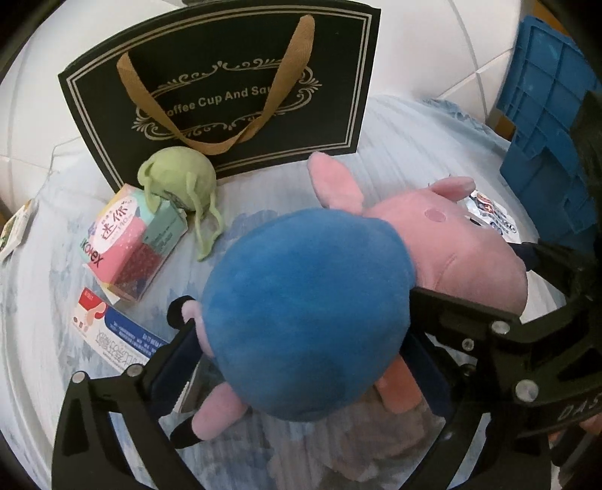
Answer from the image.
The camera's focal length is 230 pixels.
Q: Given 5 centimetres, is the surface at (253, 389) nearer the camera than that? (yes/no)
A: no
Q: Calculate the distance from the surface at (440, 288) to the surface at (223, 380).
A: about 13.8 centimetres
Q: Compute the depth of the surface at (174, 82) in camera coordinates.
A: about 12.0 centimetres
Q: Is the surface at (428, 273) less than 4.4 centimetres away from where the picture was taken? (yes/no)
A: no
